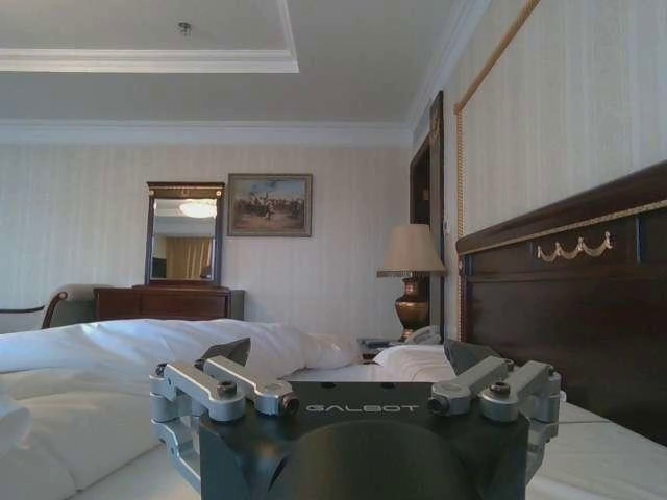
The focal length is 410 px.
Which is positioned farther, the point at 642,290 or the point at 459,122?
the point at 459,122

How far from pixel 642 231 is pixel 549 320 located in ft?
1.439

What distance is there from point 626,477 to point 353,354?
1.320 metres

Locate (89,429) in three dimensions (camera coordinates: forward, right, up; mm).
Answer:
(715, -421, -313)

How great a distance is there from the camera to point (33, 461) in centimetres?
61.0

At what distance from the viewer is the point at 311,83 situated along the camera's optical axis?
10.037 ft

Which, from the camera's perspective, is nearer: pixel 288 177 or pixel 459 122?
pixel 459 122

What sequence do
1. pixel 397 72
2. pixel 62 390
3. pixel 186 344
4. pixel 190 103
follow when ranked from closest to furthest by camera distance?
pixel 62 390
pixel 186 344
pixel 397 72
pixel 190 103

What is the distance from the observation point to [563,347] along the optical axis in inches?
43.87

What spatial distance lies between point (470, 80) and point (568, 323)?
57.14 inches

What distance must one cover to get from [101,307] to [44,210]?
1.275m

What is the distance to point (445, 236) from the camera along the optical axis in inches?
98.05

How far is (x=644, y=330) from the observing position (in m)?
0.813

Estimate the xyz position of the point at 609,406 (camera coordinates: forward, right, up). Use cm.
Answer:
(92.0, 63.5, -35.1)

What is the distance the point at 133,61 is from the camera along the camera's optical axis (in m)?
2.868

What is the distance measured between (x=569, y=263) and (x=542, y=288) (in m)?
0.169

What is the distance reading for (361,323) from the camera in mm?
3649

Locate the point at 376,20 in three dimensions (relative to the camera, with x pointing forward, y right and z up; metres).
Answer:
(2.324, 0.274, 1.324)

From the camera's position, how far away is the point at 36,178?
149.30 inches

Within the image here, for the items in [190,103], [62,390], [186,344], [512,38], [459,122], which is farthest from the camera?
[190,103]

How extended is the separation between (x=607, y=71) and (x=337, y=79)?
7.337 feet

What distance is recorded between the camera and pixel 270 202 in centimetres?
374.1
